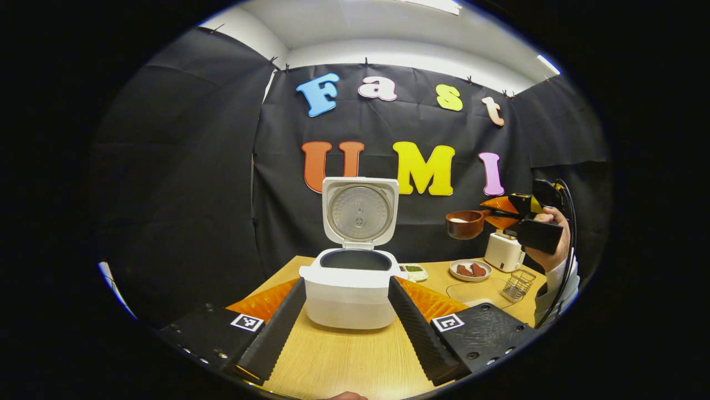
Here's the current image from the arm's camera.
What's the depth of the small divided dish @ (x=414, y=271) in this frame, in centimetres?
62.7 centimetres.
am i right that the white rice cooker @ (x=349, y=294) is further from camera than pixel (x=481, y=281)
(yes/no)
No
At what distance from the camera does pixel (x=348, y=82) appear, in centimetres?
The camera is 81.2 centimetres from pixel (x=348, y=82).
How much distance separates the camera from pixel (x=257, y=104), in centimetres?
It's roughly 74.1 centimetres from the lens.
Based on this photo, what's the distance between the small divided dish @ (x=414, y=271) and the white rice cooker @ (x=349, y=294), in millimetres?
Around 461 millimetres.
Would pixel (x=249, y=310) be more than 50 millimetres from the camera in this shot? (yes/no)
Yes
